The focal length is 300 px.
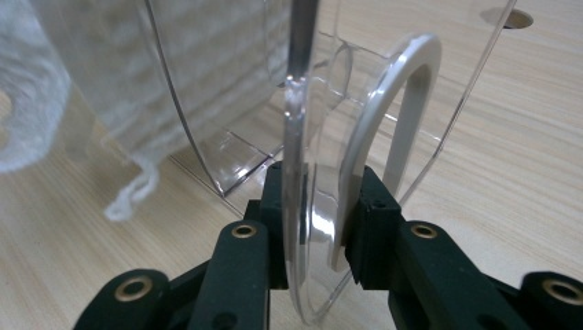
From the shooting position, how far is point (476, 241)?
5.93 inches

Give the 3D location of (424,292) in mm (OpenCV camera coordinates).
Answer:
(24, 23, 54)

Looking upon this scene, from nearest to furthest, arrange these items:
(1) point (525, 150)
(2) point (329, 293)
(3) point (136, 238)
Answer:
(2) point (329, 293), (3) point (136, 238), (1) point (525, 150)

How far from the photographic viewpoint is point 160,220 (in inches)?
6.57

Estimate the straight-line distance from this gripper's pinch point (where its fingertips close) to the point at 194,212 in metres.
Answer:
0.088

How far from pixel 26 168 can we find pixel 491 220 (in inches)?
11.29

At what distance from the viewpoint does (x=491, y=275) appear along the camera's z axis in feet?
0.458

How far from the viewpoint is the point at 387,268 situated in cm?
7.4

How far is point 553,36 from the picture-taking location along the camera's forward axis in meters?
0.269

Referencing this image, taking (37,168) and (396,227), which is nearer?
(396,227)

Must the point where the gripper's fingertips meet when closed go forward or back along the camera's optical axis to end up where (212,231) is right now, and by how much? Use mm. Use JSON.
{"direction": "forward", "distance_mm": 49}

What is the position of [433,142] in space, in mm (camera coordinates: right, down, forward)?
(93, -15, 194)

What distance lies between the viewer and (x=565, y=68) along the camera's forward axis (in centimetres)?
23.9

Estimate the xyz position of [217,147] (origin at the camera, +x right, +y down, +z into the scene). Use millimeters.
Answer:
(-49, -11, 201)

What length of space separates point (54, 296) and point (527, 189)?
25.5 centimetres

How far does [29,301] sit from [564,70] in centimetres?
38.2

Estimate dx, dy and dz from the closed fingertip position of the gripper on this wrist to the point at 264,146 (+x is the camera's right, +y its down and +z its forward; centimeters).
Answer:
(-2.6, -1.9, 8.7)

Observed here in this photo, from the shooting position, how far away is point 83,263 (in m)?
0.153

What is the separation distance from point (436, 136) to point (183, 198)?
6.51 inches

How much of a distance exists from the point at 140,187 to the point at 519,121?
0.253m

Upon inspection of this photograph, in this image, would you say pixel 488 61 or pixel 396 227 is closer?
pixel 396 227

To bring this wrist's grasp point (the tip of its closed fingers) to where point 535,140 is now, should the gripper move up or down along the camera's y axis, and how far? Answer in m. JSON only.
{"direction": "up", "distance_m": 0.022}

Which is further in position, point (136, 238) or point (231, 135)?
point (231, 135)

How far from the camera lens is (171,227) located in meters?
0.164

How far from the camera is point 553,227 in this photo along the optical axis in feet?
0.503

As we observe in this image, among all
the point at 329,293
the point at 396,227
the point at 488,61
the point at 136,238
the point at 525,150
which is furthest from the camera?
the point at 488,61

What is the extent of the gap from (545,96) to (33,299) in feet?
1.112
